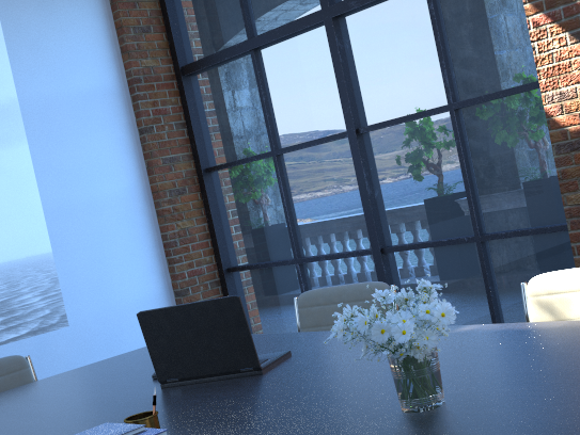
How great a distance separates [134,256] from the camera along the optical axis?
7.43 metres

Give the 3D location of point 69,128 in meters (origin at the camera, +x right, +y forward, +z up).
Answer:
(-1.65, 7.21, 0.67)

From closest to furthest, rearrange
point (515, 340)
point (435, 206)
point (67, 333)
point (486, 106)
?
point (515, 340) < point (486, 106) < point (435, 206) < point (67, 333)

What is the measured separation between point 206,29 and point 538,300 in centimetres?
484

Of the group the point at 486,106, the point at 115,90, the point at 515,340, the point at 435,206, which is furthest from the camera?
the point at 115,90

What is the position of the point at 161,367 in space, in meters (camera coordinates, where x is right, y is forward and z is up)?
(-0.44, 3.24, -0.51)

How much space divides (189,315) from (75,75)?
4560 millimetres

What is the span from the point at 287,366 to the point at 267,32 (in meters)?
4.15

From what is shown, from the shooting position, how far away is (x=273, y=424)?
2.41 m

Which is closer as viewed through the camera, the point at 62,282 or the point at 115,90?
the point at 62,282

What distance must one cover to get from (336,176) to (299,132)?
469mm

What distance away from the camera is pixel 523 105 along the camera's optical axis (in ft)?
17.9

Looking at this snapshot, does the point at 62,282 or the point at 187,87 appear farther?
the point at 187,87

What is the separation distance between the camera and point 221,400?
112 inches

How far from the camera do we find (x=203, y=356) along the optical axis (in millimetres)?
3178

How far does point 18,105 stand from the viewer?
22.9ft

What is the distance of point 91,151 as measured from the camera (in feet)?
24.0

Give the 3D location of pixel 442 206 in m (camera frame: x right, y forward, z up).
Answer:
(0.98, 6.04, 0.07)

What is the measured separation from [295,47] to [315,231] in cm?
135

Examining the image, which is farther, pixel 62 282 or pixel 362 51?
pixel 62 282

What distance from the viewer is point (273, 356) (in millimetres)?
3308

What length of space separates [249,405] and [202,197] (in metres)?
5.17

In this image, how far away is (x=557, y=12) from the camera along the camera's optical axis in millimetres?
4669
